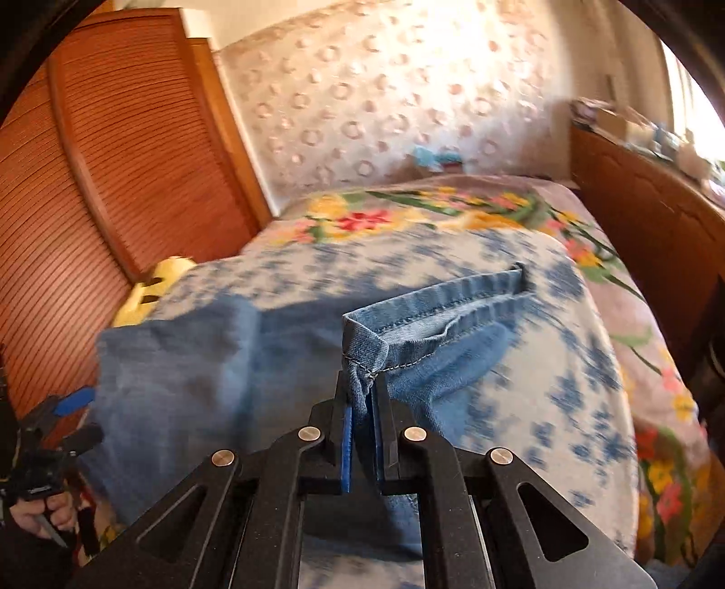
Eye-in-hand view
Question: Could you check which is nearer to the camera, the point at 126,268 or the bed at 544,398?
Answer: It's the bed at 544,398.

Question: Could you check which is nearer to the camera, the point at 322,420 or the point at 338,208?
Answer: It's the point at 322,420.

Question: Could you check which is nearer to the camera, the point at 280,127 or the point at 271,282?
Answer: It's the point at 271,282.

Question: Could you check which is nearer to the camera, the point at 524,277 or the point at 295,163?
Answer: It's the point at 524,277.

Question: Checking: how far is the bed at 544,398 from the point at 280,127 (inches)?
Answer: Looks like 93.6 inches.

